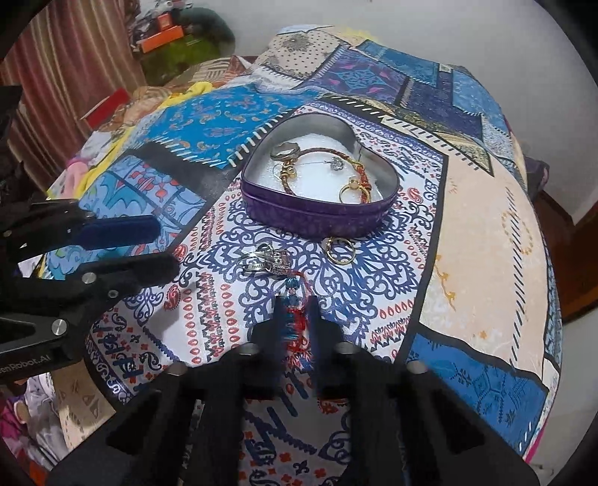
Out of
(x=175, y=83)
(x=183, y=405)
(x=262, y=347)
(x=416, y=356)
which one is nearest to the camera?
(x=183, y=405)

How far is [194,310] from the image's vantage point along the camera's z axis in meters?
0.121

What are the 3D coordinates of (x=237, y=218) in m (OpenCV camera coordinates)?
(-0.037, -0.019, 0.154)

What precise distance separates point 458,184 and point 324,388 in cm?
22.3

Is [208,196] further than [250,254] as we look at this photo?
Yes

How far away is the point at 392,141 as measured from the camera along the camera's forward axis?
0.204 m

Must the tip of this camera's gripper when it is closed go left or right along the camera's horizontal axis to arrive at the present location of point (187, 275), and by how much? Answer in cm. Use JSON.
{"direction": "left", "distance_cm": 6.6}

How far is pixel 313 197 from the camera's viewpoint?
140 mm

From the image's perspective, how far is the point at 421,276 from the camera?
132 millimetres

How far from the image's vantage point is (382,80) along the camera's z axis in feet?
1.264

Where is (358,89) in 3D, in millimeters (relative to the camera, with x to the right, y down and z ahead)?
(139, -325, 380)

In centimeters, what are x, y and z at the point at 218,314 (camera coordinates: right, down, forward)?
(-4.0, 3.7, 11.9)

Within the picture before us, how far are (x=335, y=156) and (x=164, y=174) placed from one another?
0.486 ft

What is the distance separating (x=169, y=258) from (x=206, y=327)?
44 mm

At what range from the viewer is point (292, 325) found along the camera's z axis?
0.370ft

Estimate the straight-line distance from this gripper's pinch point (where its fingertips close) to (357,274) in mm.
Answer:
43

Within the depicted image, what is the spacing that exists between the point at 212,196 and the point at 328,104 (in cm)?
16.9

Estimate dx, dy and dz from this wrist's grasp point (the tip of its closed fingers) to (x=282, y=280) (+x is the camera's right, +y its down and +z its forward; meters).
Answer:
(-0.006, -0.018, 0.002)

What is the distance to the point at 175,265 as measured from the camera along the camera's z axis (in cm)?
9.9

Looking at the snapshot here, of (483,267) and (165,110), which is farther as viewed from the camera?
(165,110)

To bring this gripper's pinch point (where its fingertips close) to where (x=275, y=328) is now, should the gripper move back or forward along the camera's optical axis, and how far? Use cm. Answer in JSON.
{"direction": "back", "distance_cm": 3.6}

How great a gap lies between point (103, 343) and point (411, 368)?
162 mm

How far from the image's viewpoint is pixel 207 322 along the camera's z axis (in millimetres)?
117

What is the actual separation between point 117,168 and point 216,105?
14.6 cm

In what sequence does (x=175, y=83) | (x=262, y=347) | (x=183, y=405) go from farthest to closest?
(x=175, y=83) → (x=262, y=347) → (x=183, y=405)

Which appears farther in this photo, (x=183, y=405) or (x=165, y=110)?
(x=165, y=110)

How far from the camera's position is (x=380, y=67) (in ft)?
1.339
